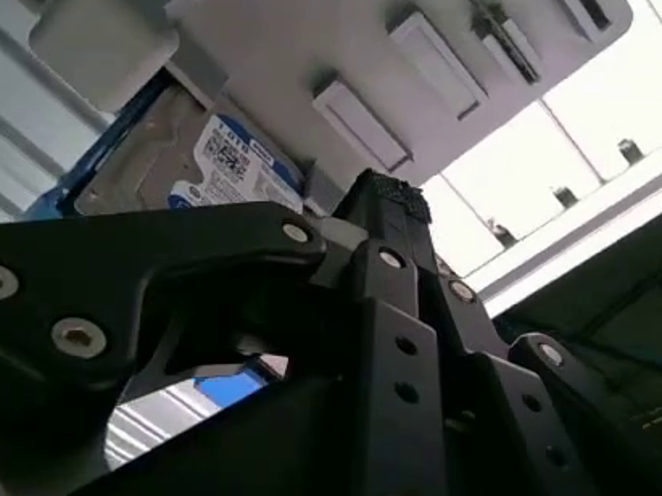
The picture puts the disk @ [210, 157] at a depth of 10.3 inches.
The picture puts the surface at [198, 440] at a depth of 2.8 inches.
The picture puts the surface at [432, 192] at a depth of 13.8 inches.
The picture puts the surface at [293, 214] at a depth of 4.6 inches.
The picture puts the surface at [345, 160] at a depth of 13.0 inches.
The picture puts the surface at [131, 195] at a depth of 8.1 inches.
In the real scene, the disk @ [210, 157] and the surface at [348, 488] are separated by 8.3 inches, point to point.
